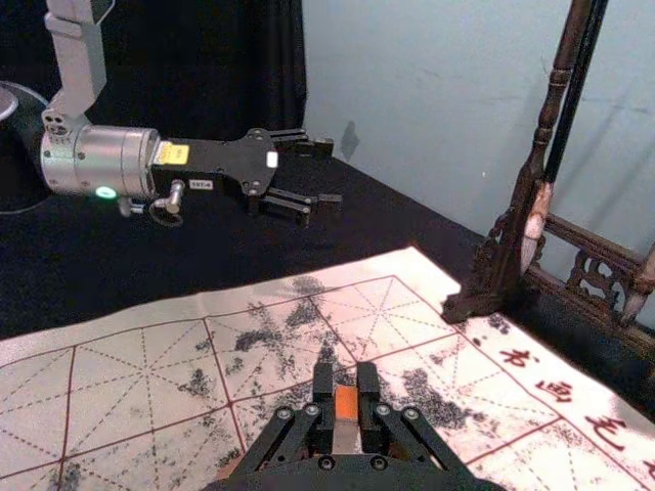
<question>Would the spot at pixel column 60, row 199 be more than 1400 millimetres from the camera in this shot?</question>
<answer>No.</answer>
<question>Could you estimate how far the spot at pixel column 26, row 74 is from the camera?</question>
<answer>702 millimetres.</answer>
<question>Please tell me whether the spot at pixel column 521, row 455 or the spot at pixel column 429, row 54 is farther from the camera.</question>
<answer>The spot at pixel column 429, row 54.</answer>
<question>does the spot at pixel column 222, row 315 sit further than 900 millimetres away from the lens</question>
<answer>No.</answer>
<question>Give me the depth of the spot at pixel column 532, row 124.</question>
<answer>429 millimetres.</answer>
<question>Work out how far the spot at pixel column 593, row 267 is from the camera's viewpoint.</question>
<answer>276 millimetres.</answer>
